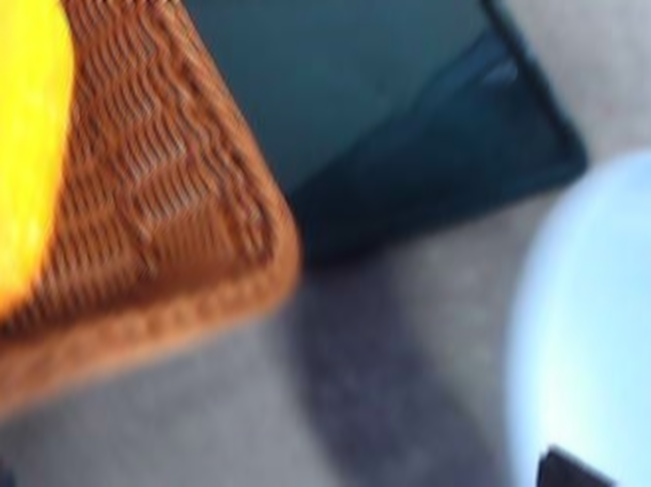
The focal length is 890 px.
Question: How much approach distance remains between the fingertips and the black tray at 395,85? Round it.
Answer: 40 cm

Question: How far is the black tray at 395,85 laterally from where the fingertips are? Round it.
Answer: right 6 cm

